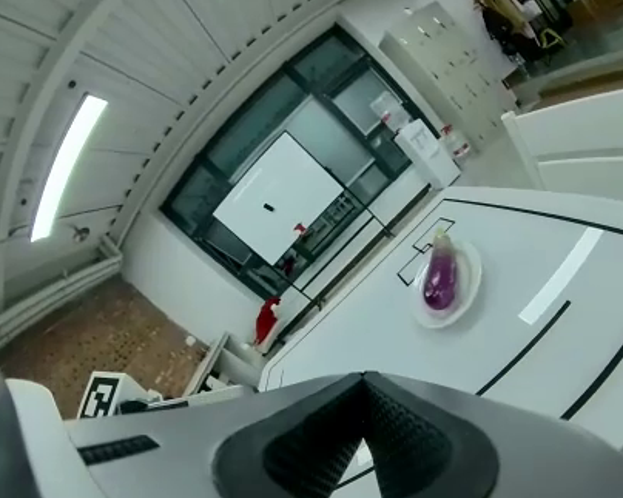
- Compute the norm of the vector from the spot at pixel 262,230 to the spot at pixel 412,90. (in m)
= 2.50
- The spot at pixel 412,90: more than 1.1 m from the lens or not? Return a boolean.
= true
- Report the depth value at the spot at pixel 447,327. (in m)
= 0.23
